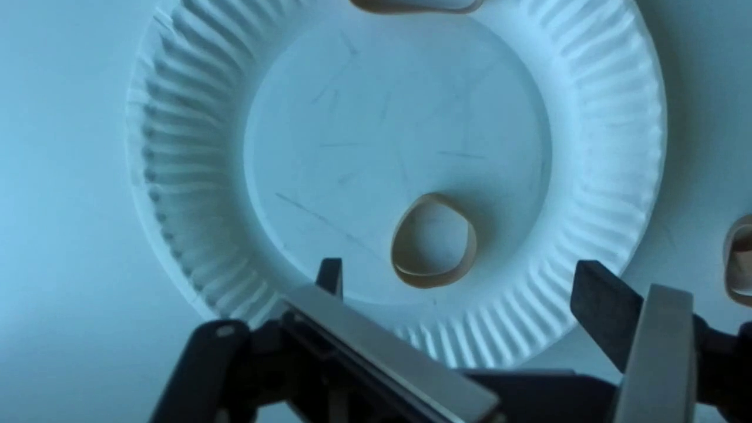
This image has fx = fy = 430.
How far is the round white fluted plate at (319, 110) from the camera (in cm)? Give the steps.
Actual size ≈ 24.1 cm
Edges: (134, 183), (659, 183)
Size in the image = 659 - 134 = 525 px
Distance = focal length × actual size / size in the image = 430 × 24.1 / 525 = 19.7 cm
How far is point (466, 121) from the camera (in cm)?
19.5
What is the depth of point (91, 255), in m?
0.22
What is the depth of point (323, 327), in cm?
10.5
